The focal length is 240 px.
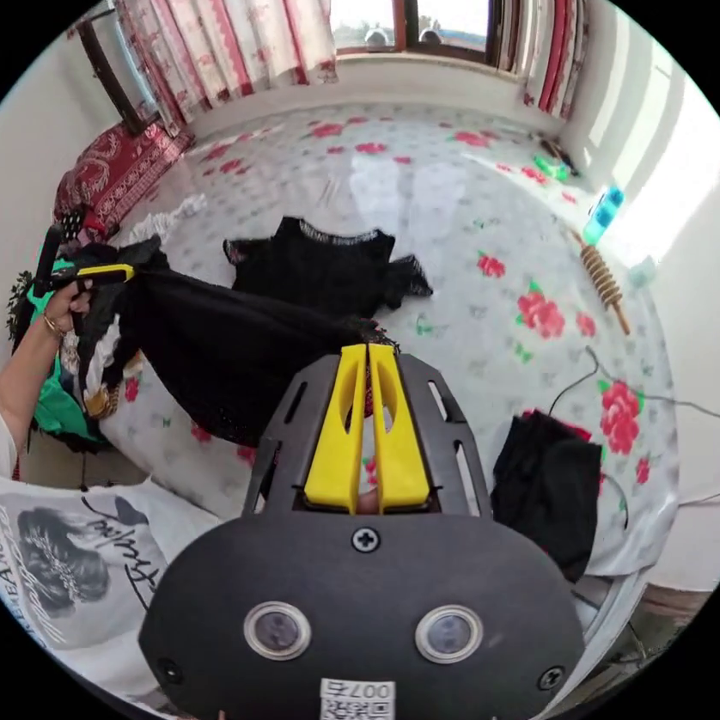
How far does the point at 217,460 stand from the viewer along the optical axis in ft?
1.664

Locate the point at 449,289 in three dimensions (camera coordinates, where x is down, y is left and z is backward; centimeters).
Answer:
(-18.8, -24.2, -61.0)

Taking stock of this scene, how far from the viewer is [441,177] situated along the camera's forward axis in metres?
0.783

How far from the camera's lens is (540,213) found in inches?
27.73

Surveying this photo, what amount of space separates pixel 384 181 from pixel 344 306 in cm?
61.5

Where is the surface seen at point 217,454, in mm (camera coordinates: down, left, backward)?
(236, 352, -512)

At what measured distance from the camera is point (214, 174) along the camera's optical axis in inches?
38.99

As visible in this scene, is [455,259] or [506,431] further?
[455,259]

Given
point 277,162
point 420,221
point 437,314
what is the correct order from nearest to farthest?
point 437,314 < point 420,221 < point 277,162

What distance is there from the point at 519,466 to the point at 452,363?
0.277 meters

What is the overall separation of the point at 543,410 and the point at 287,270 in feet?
2.527

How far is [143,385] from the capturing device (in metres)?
0.591

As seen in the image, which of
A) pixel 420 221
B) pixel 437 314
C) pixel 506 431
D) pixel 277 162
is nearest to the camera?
pixel 506 431

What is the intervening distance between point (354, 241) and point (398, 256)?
0.145 meters

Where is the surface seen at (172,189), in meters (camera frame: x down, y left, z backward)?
(-1.100, 1.218, -1.039)

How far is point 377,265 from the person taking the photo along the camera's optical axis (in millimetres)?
638

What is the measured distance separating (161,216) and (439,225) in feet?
4.406

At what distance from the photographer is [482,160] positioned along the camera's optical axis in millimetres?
831

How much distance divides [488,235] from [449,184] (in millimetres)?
308

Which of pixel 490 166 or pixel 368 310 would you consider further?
pixel 490 166

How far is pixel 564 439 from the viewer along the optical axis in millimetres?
389

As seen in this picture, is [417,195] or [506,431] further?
[417,195]

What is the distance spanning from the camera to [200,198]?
874mm
